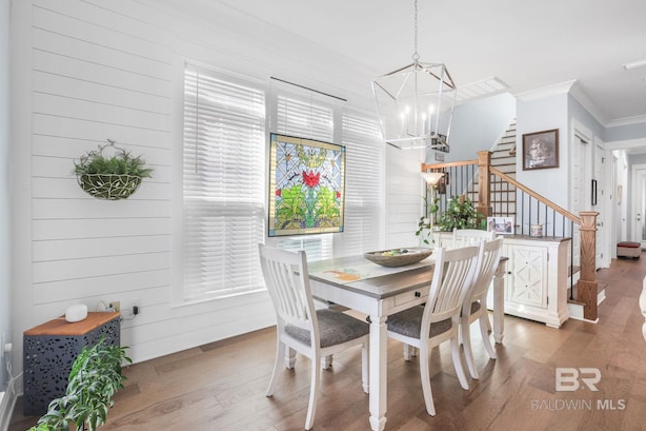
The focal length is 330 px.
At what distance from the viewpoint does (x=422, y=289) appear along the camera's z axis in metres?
2.04

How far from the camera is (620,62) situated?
3713 millimetres

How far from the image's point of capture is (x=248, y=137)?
3.07m

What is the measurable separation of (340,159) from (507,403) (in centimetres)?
269

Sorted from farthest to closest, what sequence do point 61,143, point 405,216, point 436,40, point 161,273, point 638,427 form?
point 405,216, point 436,40, point 161,273, point 61,143, point 638,427

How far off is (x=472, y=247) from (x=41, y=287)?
2793 millimetres

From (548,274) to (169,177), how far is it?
374cm

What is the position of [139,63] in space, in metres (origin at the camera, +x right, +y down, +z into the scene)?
(-1.41, -1.17, 2.50)

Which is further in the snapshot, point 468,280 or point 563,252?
point 563,252

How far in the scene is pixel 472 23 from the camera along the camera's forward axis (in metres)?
2.92

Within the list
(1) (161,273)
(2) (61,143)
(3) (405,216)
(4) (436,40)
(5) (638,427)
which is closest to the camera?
(5) (638,427)

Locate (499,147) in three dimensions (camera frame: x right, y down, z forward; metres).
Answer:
(3.38, -1.31, 6.21)

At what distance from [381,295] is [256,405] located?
1084mm

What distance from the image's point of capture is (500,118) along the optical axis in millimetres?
6174

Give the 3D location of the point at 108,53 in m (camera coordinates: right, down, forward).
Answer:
(-1.57, -1.19, 2.37)

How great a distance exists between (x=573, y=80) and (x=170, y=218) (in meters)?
5.09

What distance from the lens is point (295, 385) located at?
224cm

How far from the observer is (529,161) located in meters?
4.76

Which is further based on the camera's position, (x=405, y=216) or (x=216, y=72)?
(x=405, y=216)

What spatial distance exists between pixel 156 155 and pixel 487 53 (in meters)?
3.46

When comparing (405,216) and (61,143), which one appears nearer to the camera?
(61,143)

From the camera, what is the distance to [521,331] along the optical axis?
318 centimetres

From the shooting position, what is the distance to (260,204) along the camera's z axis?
3.17 metres
